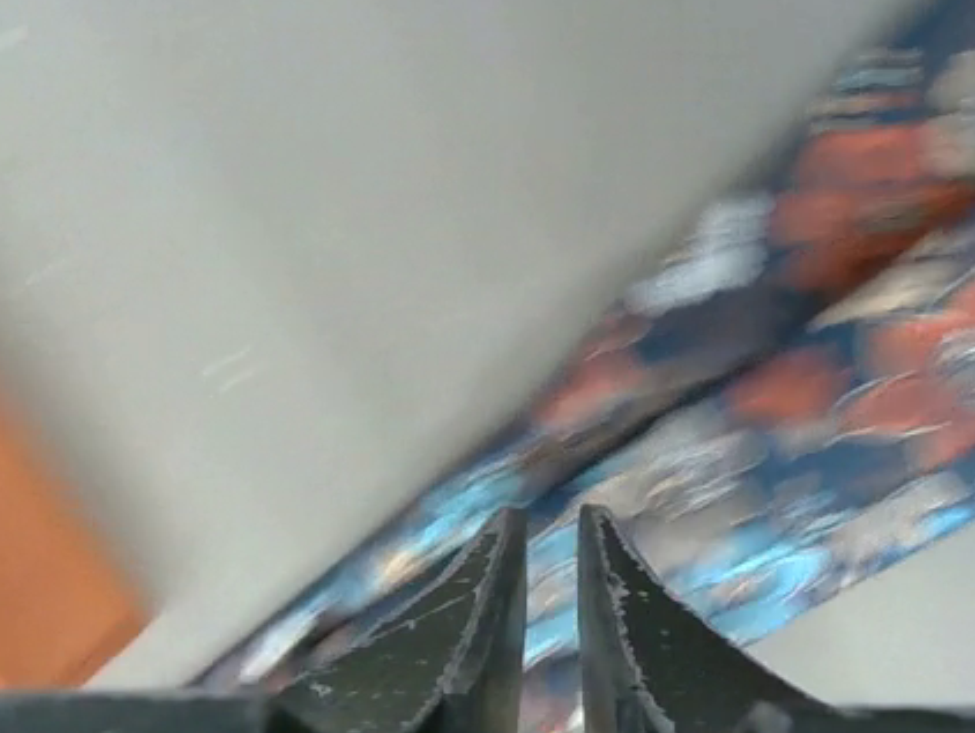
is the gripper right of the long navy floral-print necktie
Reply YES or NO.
NO

